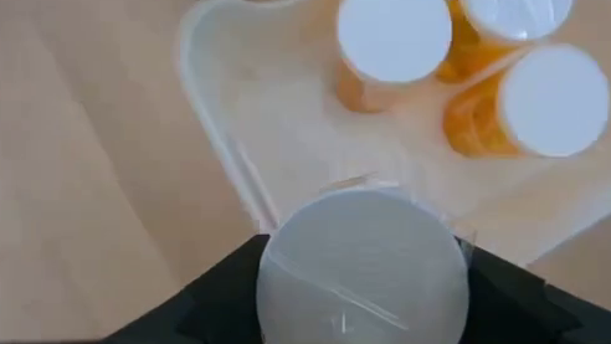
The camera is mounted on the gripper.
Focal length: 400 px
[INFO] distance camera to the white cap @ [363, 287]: 7.8 centimeters
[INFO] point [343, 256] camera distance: 7.9 centimeters
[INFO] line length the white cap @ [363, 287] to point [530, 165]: 19.0 centimeters
